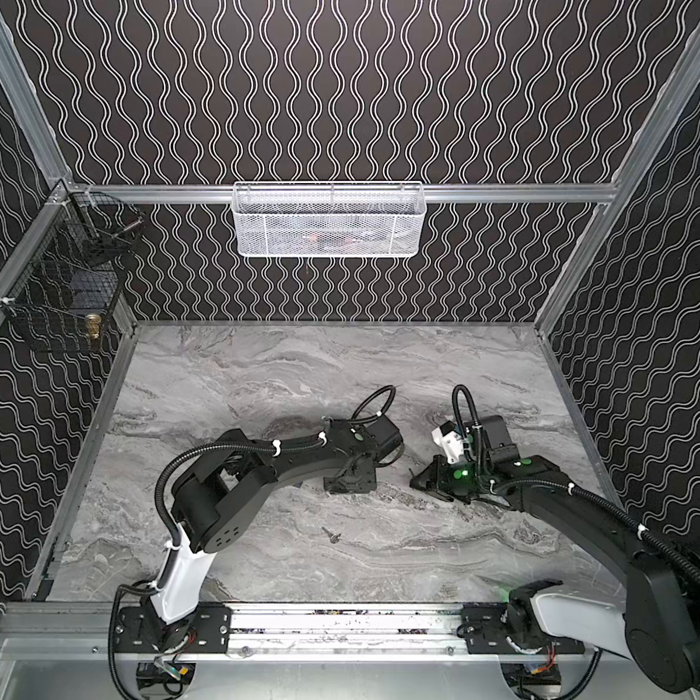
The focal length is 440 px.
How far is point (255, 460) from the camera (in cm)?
53.9
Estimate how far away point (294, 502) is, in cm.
90.9
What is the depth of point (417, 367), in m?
1.131
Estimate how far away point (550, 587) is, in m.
0.666
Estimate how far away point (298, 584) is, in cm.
80.8
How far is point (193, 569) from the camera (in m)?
0.573
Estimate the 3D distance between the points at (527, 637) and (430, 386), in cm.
56.5
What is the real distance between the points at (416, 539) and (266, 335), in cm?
63.9
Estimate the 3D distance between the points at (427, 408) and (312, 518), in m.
0.386
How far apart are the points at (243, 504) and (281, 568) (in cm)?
39.8
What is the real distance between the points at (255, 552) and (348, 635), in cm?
22.1
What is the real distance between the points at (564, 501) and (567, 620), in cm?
17.4
